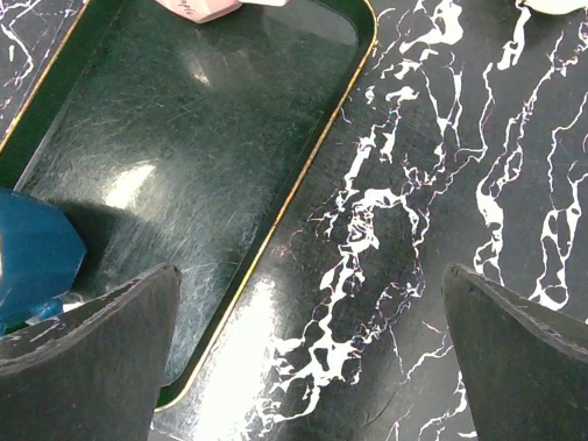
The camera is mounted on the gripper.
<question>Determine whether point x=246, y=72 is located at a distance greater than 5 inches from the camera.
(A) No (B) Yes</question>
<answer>(B) Yes</answer>
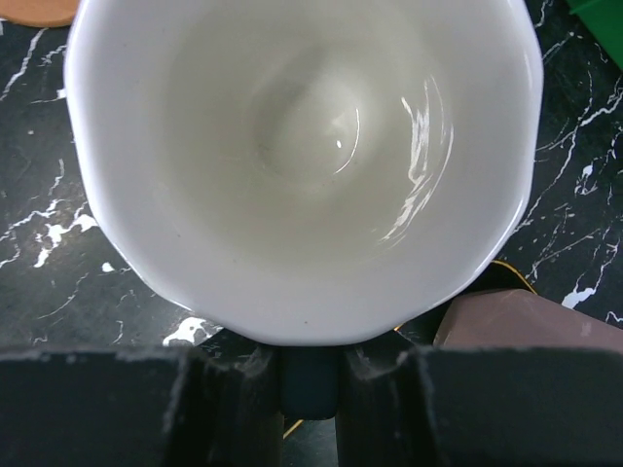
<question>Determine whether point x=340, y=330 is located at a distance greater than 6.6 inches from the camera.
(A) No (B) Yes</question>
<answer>(A) No</answer>
